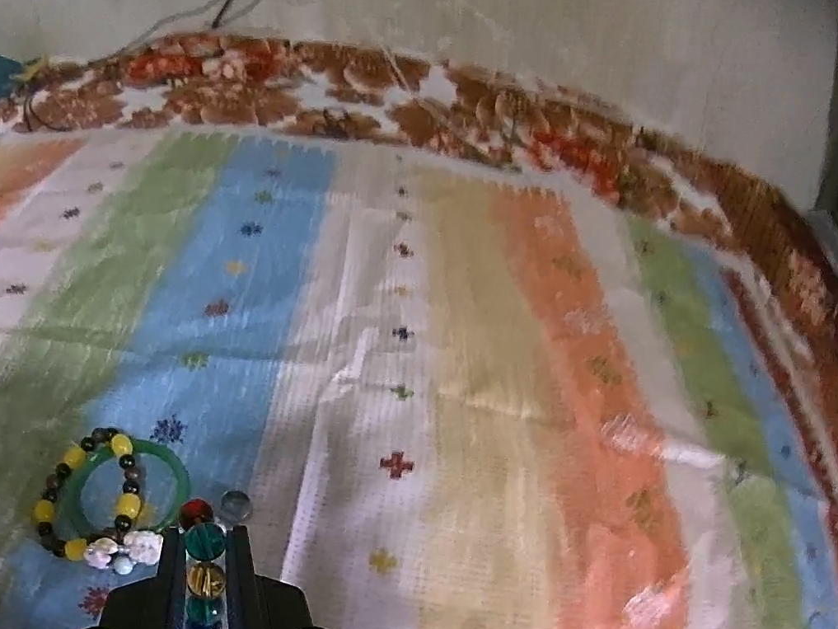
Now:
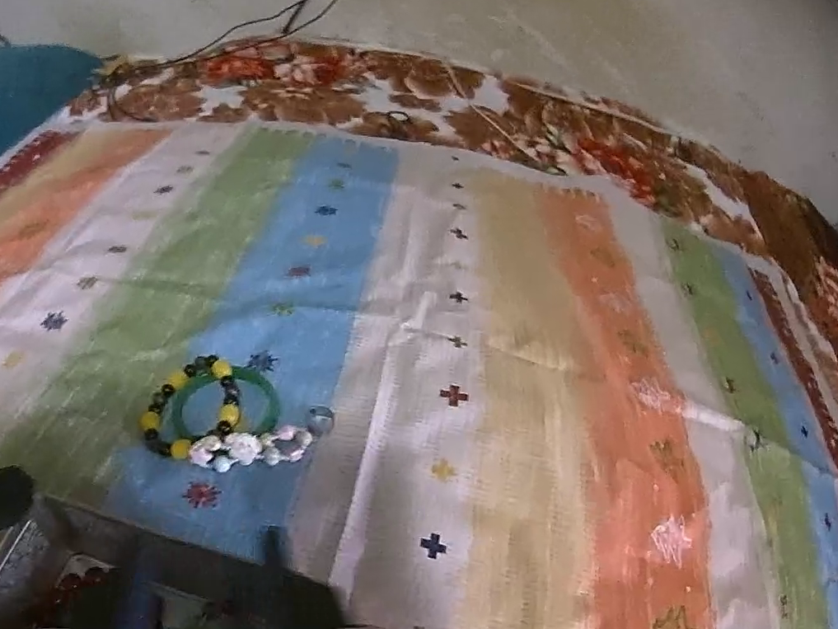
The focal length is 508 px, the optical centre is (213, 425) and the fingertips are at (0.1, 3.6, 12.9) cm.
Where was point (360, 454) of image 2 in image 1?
[283, 547]
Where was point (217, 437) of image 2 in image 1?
[113, 538]
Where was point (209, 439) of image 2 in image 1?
[105, 542]
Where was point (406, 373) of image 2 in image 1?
[340, 439]
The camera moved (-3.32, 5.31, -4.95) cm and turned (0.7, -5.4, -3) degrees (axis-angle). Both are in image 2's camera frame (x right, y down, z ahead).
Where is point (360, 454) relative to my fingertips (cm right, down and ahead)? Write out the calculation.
Same point in image 1: (283, 547)
Lens distortion: small
With the camera's turn undone = (283, 547) rotated by (-0.7, 5.4, 3) degrees = (326, 561)
Shift in y = 561 - 454 = 107 px
Pixels from centre = 561 - 425 = 136 px
Depth = (focal length · move down - pixels from centre · move ahead) / shift = (508 · 5.31 - 136 · (-4.95)) / 107 = (2697.48 - (-673.2)) / 107 = 3370.68 / 107 = 31.5 cm
Right of the camera ≈ 9.4 cm
Down from the camera ≈ 1.8 cm
From the fingertips = (right, down, depth) - fingertips = (9.4, 1.8, 31.5) - (0.1, 3.6, 12.9) = (9.3, -1.8, 18.6) cm
Between the fingers? no
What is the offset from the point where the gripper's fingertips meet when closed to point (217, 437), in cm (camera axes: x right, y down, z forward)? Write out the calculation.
Same point in image 1: (113, 538)
Lens distortion: small
With the camera's turn undone = (113, 538) rotated by (-0.7, 5.4, 3) degrees = (156, 539)
Shift in y = 539 - 437 = 102 px
Pixels from centre = 539 - 425 = 114 px
Depth = (focal length · move down - pixels from centre · move ahead) / shift = (508 · 5.31 - 114 · (-4.95)) / 102 = (2697.48 - (-564.3)) / 102 = 3261.78 / 102 = 32.0 cm
Right of the camera = (x - centre x) · depth / focal length = (217 - 213) · 32.0 / 508 = 0.3 cm
Down from the camera = (y - centre y) · depth / focal length = (437 - 425) · 32.0 / 508 = 0.8 cm
From the fingertips = (right, down, depth) - fingertips = (0.3, 0.8, 32.0) - (0.1, 3.6, 12.9) = (0.2, -2.8, 19.1) cm
Between the fingers? no
